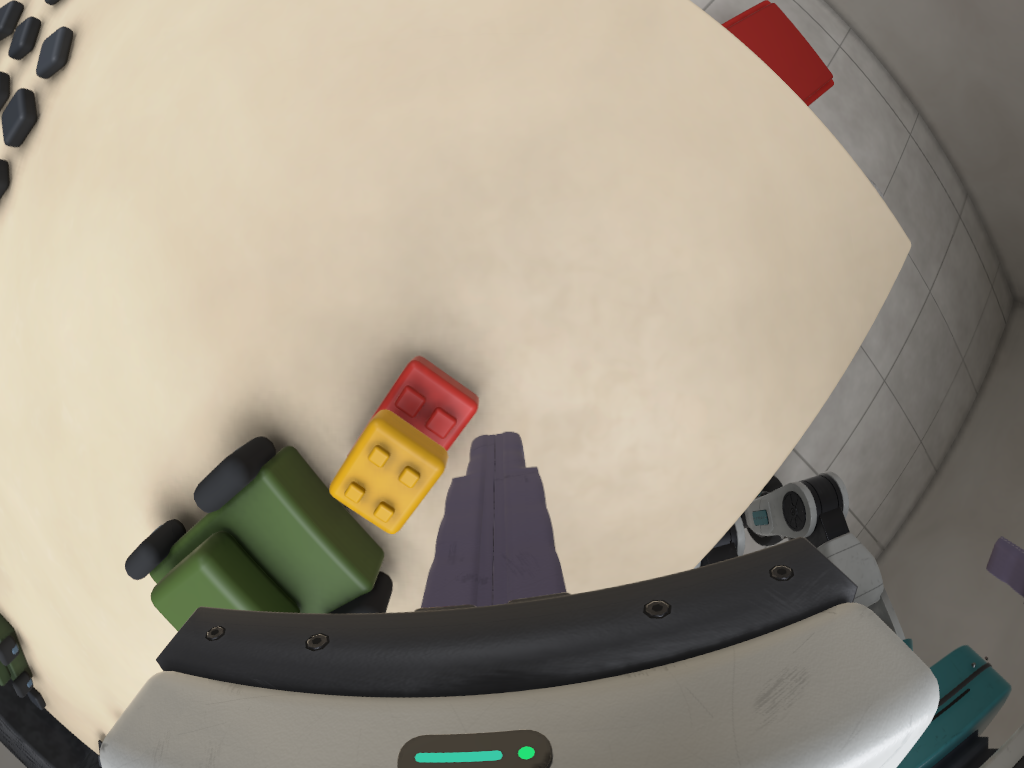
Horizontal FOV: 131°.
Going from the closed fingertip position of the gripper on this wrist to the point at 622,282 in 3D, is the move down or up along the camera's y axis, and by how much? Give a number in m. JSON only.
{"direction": "up", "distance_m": 0.111}

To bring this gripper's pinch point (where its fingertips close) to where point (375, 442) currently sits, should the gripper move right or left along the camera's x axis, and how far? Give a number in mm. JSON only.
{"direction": "left", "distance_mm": 68}

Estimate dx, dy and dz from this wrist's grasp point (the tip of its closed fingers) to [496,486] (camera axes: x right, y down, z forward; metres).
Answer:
(0.001, 0.000, -0.058)

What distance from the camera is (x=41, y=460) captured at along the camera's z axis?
0.338 m

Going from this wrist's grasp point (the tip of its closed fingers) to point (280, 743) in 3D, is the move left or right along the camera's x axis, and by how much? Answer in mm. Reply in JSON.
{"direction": "left", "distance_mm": 26}

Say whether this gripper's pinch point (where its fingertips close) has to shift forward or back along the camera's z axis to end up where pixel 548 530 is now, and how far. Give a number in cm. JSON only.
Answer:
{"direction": "back", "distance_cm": 9.1}

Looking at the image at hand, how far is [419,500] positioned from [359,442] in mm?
47

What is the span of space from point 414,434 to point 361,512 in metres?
0.057

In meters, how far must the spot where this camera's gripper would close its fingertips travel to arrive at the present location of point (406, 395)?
0.118

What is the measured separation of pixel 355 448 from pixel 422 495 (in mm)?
46

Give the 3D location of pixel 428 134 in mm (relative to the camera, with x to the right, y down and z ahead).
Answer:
(-63, -187, 296)

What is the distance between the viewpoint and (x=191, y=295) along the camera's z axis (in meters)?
0.312

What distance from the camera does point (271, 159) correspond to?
0.292 meters

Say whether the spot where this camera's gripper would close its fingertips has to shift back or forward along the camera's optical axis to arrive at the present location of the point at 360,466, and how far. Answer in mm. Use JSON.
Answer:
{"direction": "forward", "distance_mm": 31}

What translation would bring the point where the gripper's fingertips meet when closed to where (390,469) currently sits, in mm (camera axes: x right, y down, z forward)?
(-61, 13, 32)

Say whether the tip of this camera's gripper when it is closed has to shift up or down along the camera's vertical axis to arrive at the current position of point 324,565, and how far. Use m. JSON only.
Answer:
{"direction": "down", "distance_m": 0.105}

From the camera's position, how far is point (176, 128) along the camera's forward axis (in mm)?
277

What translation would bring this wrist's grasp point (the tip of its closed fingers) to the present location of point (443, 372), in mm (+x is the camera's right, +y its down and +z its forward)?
(-45, -43, 121)

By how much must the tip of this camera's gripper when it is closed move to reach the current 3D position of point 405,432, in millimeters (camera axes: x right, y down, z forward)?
(-53, -7, 36)

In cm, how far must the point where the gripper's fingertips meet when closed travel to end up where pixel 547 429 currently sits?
14.7
